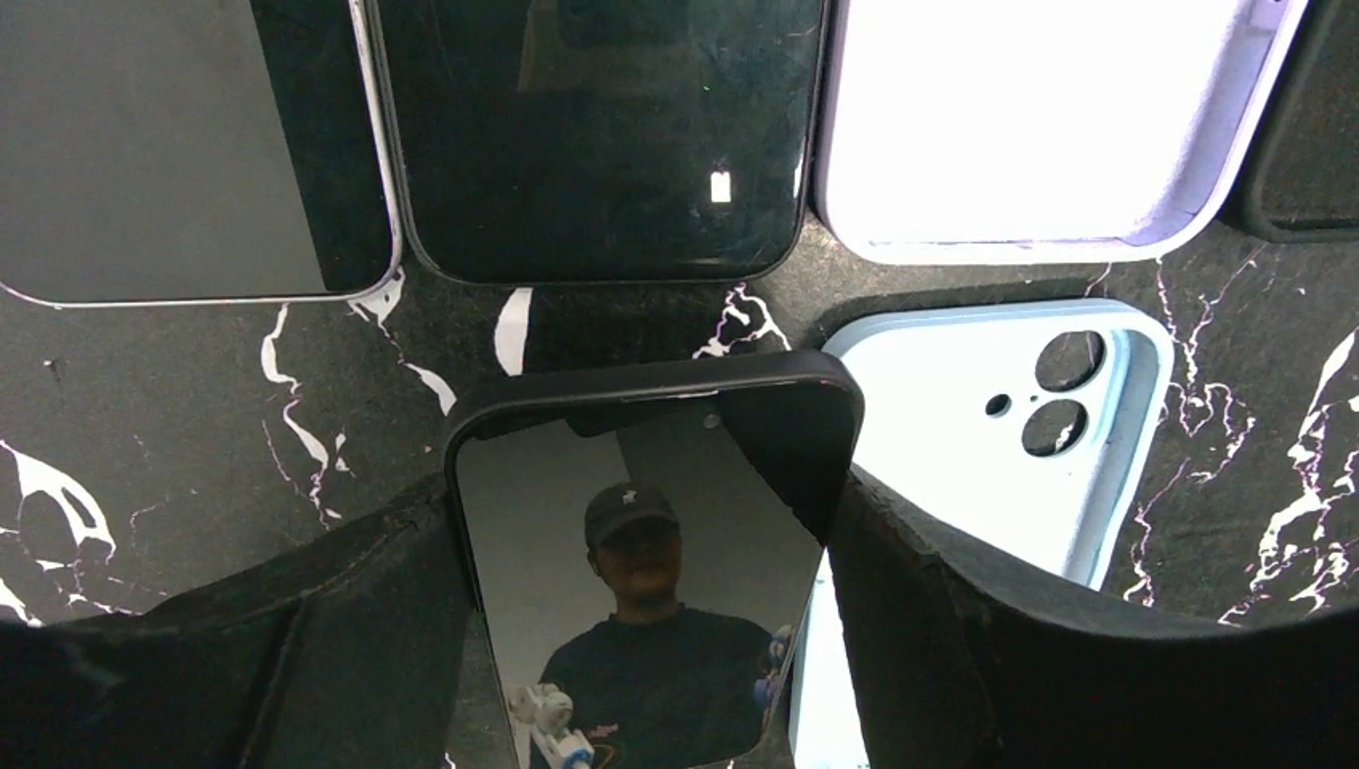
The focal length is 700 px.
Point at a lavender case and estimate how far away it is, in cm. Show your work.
Pixel: (1042, 128)
Edge pixels: (819, 132), (1254, 132)
Size in the image = 1254 − 819 = 435 px
Actual size ≈ 7.8 cm
Depth = focal length × actual size / size in the image = 700 × 7.8 / 435 = 12.6 cm
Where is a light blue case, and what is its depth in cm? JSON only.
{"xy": [994, 449], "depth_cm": 16.1}
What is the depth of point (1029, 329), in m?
0.146
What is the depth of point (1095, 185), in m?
0.130
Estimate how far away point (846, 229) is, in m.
0.127
